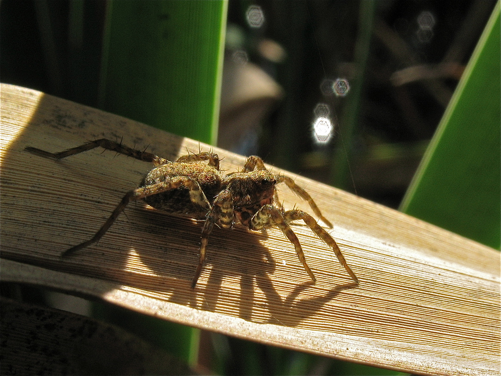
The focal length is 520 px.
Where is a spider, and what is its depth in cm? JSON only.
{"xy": [212, 196], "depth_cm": 4.9}
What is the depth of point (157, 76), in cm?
4.9
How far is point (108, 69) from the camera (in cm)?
5.0
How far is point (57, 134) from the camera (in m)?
0.05
